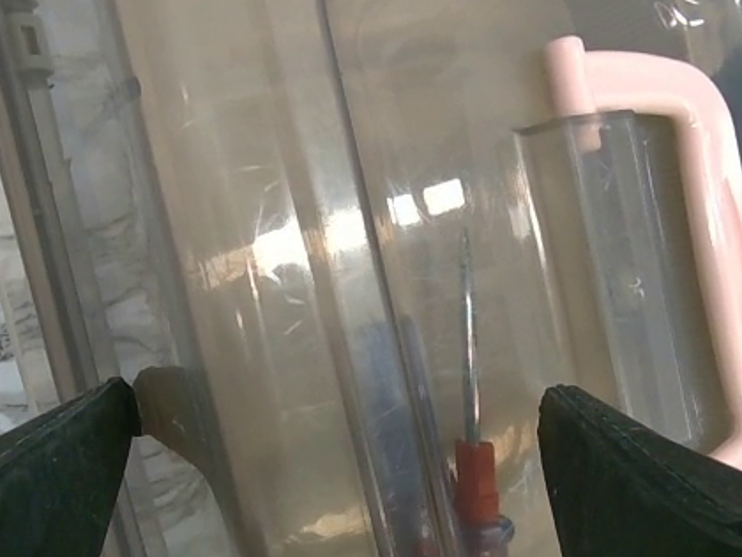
In the pointing direction, the distance still to close between the jaws and the curved pink handle is 6.4 cm.
The sideways correction needed to align the end effector with the curved pink handle is 5.9 cm right.
